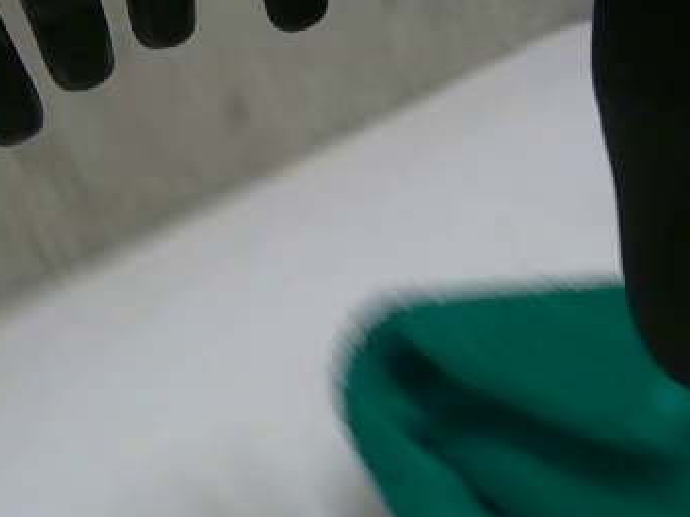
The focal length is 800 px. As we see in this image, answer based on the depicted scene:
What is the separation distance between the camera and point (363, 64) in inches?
32.37

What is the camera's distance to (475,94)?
80.6cm

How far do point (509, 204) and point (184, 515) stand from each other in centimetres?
28.9

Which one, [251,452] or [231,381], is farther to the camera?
[231,381]

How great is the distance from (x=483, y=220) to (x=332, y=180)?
224 millimetres

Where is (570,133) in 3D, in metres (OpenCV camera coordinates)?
(0.166, -0.092, 0.602)

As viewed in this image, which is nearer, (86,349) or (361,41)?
(86,349)

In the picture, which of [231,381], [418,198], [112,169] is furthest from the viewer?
[112,169]

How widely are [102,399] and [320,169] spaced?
355mm

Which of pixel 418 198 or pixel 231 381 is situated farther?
pixel 418 198

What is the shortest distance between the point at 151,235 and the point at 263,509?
0.456m

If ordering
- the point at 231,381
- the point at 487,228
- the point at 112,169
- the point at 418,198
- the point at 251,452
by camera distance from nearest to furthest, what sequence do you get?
the point at 251,452, the point at 231,381, the point at 487,228, the point at 418,198, the point at 112,169

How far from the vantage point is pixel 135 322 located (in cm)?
54.1

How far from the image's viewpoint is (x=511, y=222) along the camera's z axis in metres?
0.489

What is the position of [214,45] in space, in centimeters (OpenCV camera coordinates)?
(-12.0, -19.5, 73.4)

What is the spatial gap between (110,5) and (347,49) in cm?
24.1

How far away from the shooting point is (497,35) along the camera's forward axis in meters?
0.910

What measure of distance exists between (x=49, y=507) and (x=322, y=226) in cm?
29.6

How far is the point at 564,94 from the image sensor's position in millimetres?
696

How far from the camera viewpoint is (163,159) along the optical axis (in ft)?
2.381

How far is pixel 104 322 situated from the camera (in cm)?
56.1

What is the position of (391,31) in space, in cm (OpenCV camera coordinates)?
(4.7, -23.4, 83.4)

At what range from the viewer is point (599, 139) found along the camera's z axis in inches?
22.34
